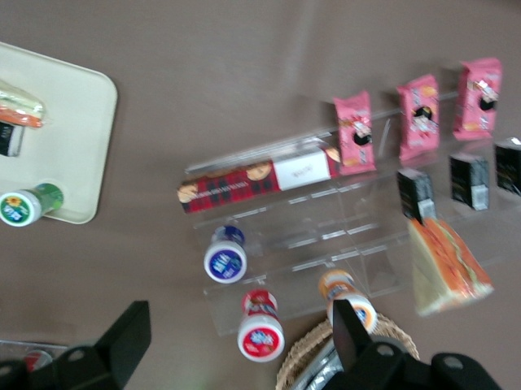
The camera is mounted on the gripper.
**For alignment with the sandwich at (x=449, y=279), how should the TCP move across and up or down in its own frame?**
Move 22.3 cm right and 7.0 cm down.

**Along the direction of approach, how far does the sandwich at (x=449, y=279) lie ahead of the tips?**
19.8 cm.

